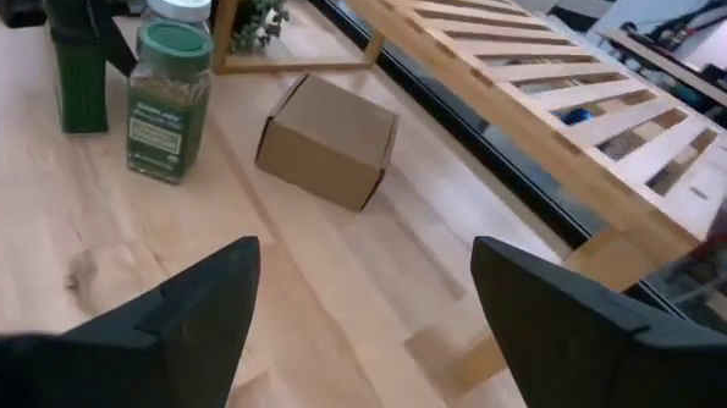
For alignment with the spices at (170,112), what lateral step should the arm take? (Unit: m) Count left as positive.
+0.117

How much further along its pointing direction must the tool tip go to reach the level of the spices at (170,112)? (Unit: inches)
6.3

